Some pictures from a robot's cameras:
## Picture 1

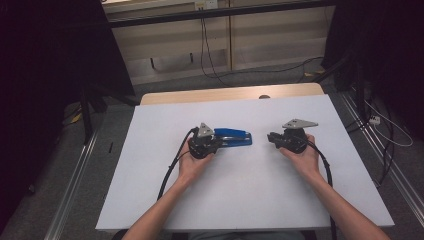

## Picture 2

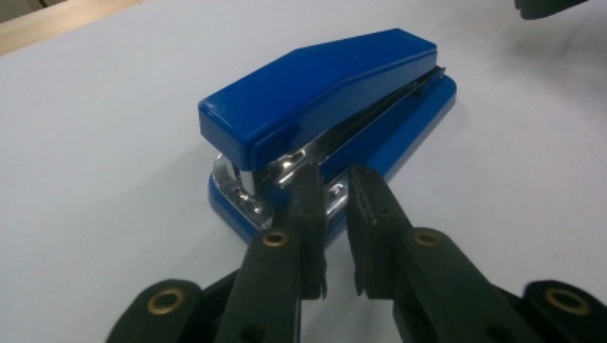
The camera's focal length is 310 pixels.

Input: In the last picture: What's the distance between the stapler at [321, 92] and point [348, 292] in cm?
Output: 7.2 centimeters
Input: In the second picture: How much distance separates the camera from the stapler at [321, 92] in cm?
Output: 9.4 centimeters
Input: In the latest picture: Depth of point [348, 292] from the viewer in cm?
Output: 11.4 centimeters
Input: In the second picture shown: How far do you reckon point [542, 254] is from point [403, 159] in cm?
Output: 6.6 centimeters
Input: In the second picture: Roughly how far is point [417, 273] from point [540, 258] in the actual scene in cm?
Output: 9.4 centimeters
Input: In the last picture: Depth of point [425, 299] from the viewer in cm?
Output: 5.7 centimeters
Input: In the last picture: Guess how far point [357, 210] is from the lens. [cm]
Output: 8.6 centimeters
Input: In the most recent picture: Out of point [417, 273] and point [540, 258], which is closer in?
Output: Point [417, 273]
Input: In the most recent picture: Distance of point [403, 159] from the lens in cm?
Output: 14.3 centimeters
